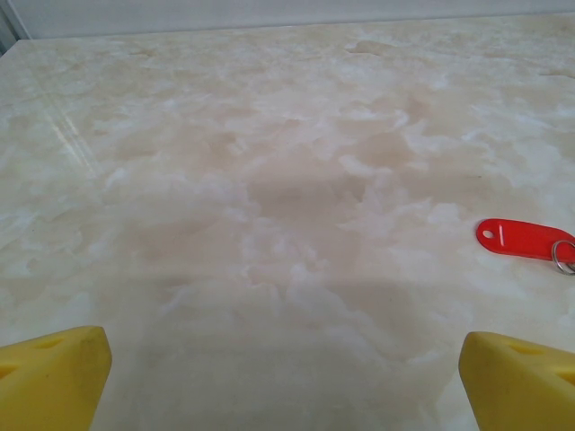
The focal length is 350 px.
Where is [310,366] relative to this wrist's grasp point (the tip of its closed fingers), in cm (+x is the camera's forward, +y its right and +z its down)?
(5.8, 1.2, 2.9)

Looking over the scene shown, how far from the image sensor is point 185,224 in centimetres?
20.5

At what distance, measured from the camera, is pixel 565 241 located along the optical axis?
6.96 inches

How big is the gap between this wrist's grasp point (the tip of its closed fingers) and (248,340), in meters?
0.071

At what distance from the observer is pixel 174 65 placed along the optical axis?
1.059 feet

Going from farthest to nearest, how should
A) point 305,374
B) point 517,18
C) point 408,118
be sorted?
point 517,18, point 408,118, point 305,374

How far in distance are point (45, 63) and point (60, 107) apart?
91mm

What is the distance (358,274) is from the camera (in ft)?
0.586

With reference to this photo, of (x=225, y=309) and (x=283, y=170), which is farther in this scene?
(x=283, y=170)

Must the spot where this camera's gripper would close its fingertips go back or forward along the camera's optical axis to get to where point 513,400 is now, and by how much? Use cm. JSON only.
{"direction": "back", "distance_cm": 2.0}

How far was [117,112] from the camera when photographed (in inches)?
11.04

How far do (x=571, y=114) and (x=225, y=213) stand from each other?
25.4 centimetres

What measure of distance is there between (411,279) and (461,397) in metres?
0.054

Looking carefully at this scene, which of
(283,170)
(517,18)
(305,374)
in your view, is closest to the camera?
(305,374)

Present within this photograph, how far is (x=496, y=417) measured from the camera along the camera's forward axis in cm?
8.0

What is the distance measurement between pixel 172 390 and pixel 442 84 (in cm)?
28.5

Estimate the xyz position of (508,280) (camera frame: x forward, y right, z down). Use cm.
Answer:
(17.2, 11.2, 3.1)

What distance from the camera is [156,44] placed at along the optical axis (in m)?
0.353

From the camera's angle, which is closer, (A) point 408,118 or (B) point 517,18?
(A) point 408,118

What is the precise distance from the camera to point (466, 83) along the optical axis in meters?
0.281

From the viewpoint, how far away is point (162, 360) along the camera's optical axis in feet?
0.512

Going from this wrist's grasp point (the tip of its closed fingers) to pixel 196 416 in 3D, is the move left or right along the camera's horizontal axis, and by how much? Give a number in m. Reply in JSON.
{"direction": "left", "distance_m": 0.035}

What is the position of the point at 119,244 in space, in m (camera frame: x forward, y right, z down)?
(0.198, -0.091, 0.015)

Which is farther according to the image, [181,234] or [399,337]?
[181,234]

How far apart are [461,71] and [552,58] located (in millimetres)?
82

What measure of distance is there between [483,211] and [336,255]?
9.0 centimetres

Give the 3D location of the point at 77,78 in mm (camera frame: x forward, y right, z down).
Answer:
(319, -186, -127)
